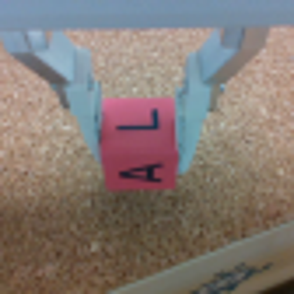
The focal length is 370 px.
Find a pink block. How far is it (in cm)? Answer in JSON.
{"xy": [148, 141], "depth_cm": 16.9}
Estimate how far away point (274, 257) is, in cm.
27.1
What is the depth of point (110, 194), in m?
0.209
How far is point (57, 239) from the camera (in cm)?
19.4
